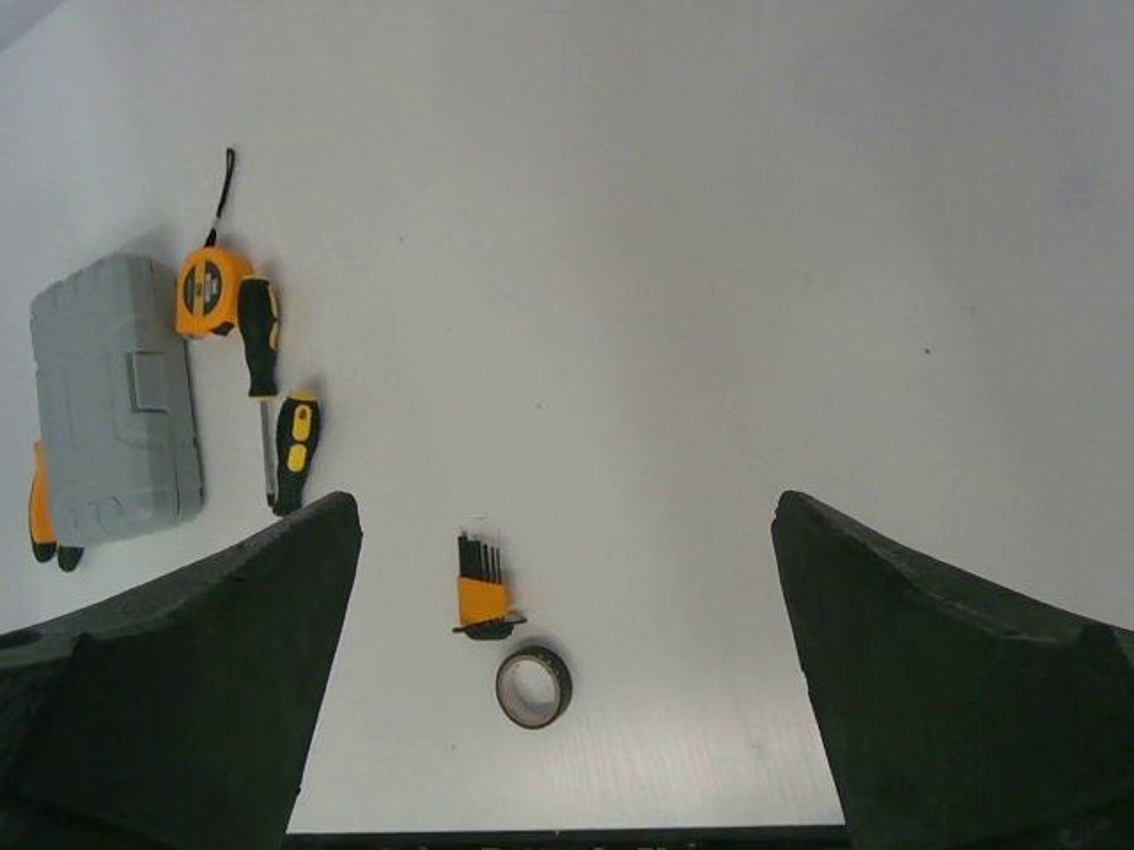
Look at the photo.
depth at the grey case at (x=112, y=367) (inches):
19
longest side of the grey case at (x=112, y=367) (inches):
8
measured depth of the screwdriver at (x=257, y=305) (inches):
18
